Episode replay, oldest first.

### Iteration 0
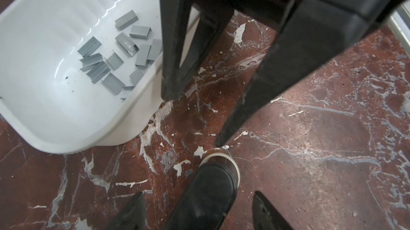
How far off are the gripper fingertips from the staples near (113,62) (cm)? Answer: Close to 17.7 cm.
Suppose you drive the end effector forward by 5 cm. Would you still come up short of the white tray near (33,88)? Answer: Yes

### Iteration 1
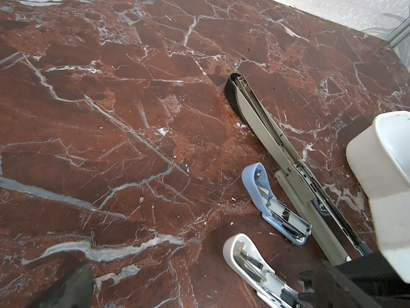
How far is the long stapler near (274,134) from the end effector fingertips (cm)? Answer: It measures 22.6 cm.
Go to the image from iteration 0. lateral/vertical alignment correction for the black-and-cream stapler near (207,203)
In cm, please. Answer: Move 0.6 cm right and 0.6 cm down to align with the black-and-cream stapler near (207,203).
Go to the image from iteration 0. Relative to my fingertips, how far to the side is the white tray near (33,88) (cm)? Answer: Approximately 16.7 cm left.
